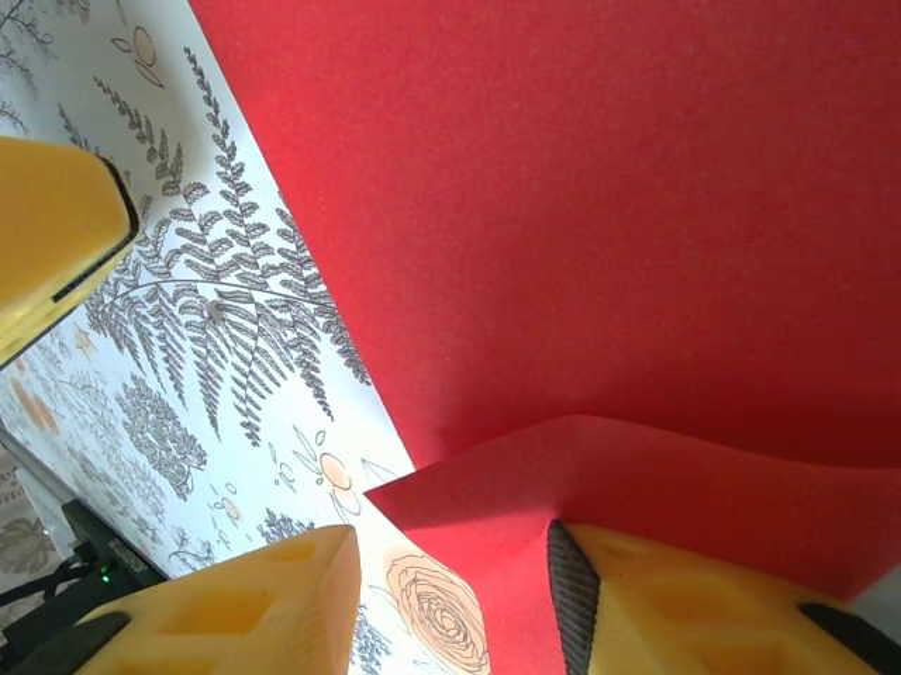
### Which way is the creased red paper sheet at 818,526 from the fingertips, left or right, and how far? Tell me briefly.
Around 1.6in right.

